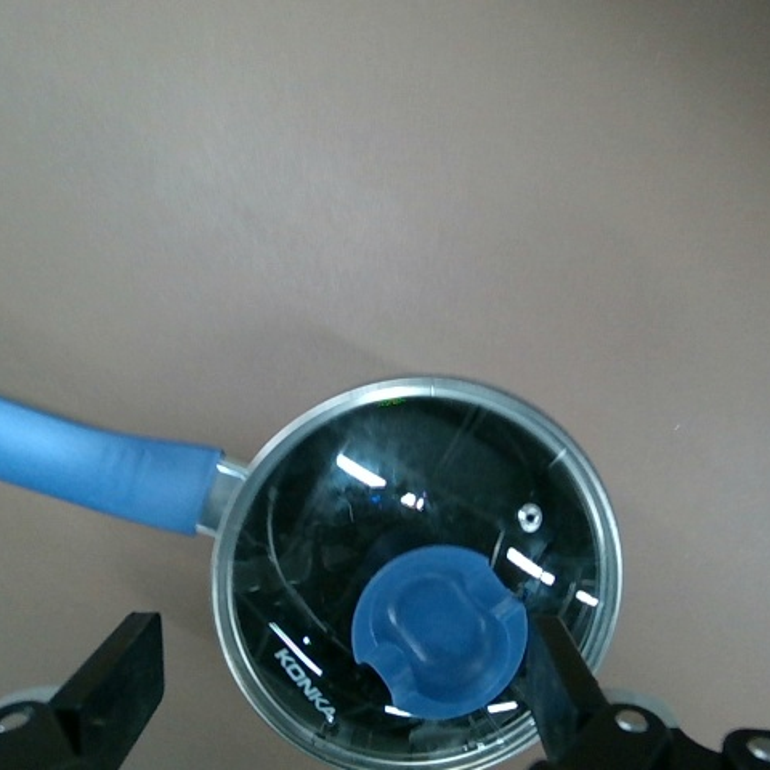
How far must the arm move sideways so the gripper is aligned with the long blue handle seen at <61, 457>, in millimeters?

left 115 mm

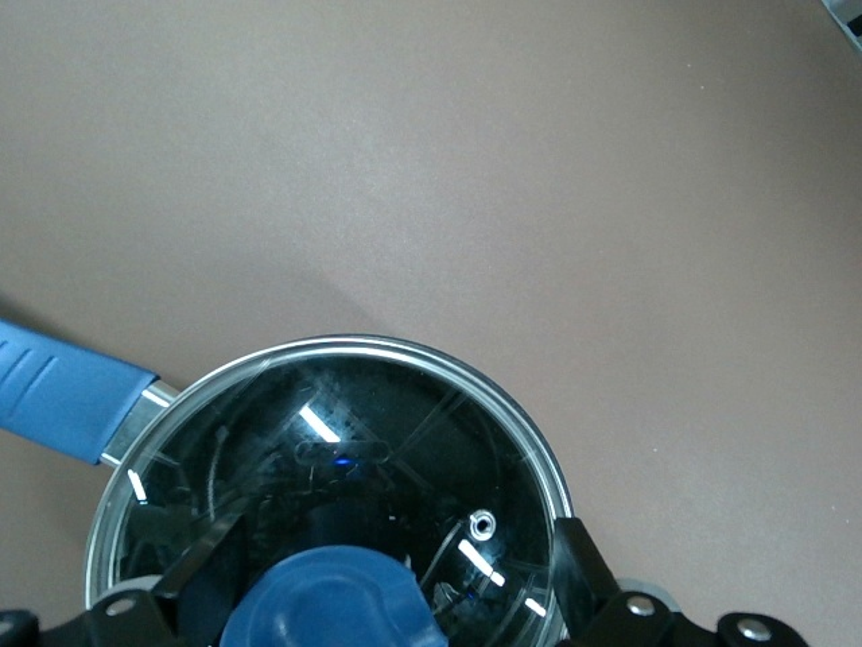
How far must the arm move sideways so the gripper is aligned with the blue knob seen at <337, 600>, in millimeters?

left 15 mm

